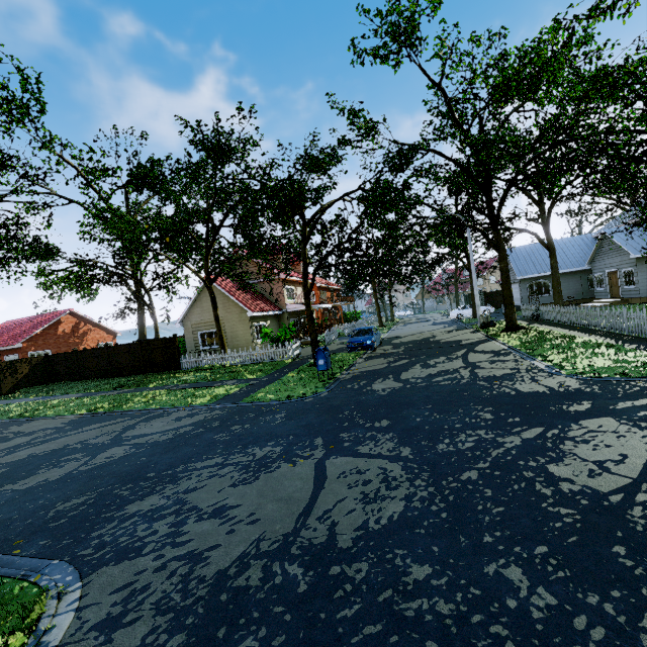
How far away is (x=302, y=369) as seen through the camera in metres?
16.0

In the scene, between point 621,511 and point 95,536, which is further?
point 95,536

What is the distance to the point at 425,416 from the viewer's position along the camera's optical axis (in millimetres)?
7281

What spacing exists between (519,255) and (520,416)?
3244cm

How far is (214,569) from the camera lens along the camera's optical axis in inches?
138

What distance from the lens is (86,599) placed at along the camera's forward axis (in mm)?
3342

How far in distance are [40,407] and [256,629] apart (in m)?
18.5

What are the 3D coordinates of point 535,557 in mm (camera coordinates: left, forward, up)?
(-2011, 3072, -2223)

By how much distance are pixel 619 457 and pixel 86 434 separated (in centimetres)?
1272

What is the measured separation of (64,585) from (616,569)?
18.2 ft

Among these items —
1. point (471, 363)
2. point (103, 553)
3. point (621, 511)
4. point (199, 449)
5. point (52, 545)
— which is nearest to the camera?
point (621, 511)

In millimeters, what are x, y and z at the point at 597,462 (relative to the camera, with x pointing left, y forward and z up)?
(-3811, 4492, -1930)

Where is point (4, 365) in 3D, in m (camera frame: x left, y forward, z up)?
(22.14, 22.45, -2.91)

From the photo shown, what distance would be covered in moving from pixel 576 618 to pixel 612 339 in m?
13.7

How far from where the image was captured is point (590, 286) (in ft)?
98.9

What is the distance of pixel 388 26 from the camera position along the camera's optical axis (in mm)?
12664

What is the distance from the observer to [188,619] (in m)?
2.94

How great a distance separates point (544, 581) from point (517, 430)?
11.4 feet

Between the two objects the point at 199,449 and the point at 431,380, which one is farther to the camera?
the point at 431,380

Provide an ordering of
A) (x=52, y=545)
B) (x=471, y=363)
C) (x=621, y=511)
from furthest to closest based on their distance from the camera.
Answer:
(x=471, y=363) > (x=52, y=545) > (x=621, y=511)

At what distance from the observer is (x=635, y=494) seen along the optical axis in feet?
12.3

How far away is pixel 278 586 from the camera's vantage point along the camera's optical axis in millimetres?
3160

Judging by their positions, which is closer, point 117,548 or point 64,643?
point 64,643
